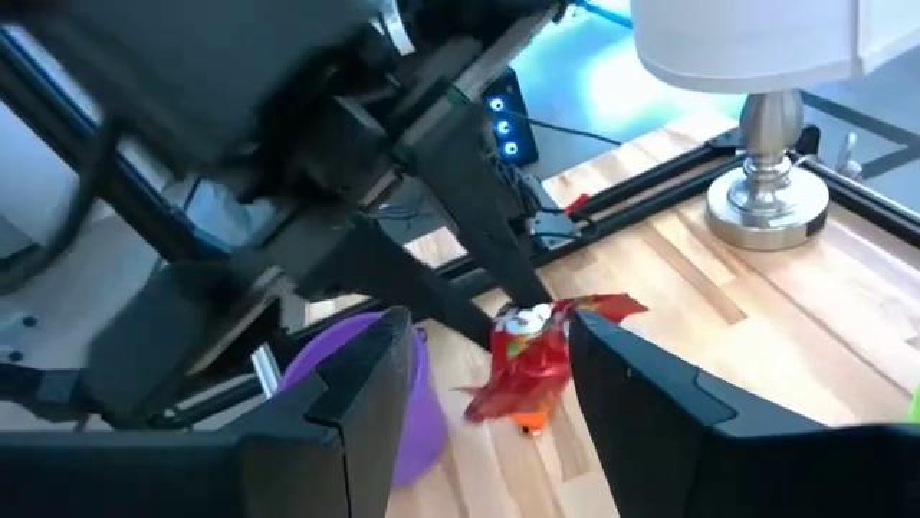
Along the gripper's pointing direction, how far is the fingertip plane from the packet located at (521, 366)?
0.017 m.
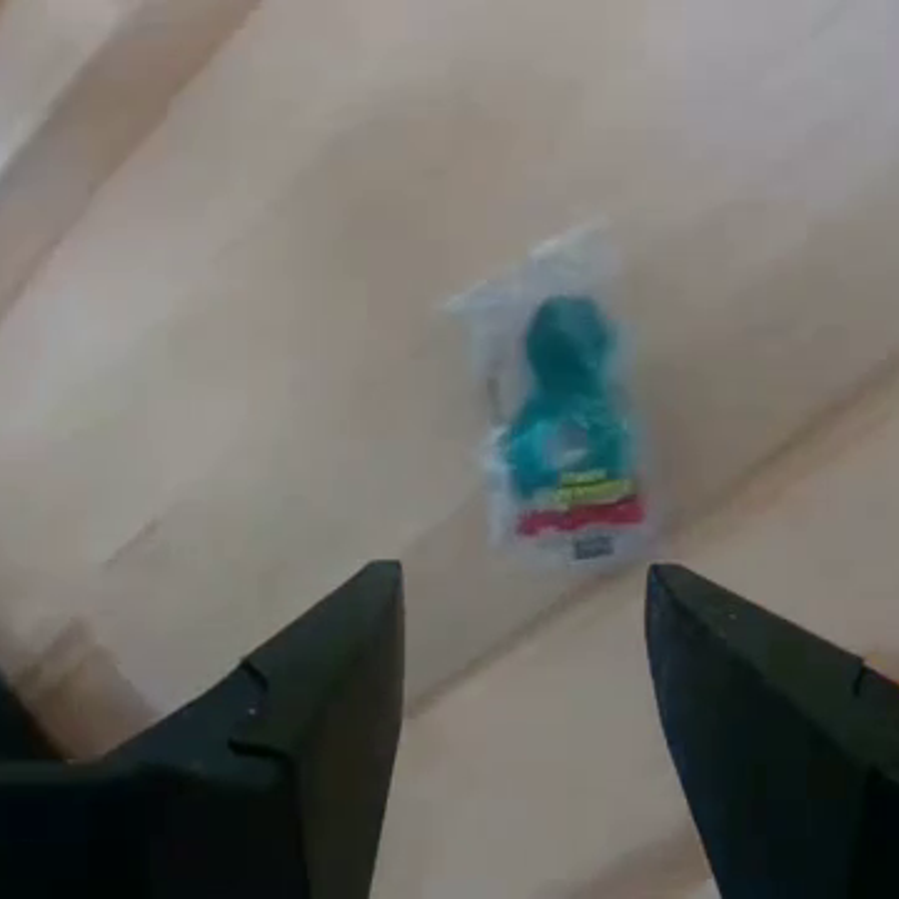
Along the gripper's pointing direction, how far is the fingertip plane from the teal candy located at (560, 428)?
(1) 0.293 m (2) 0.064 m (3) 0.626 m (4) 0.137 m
2
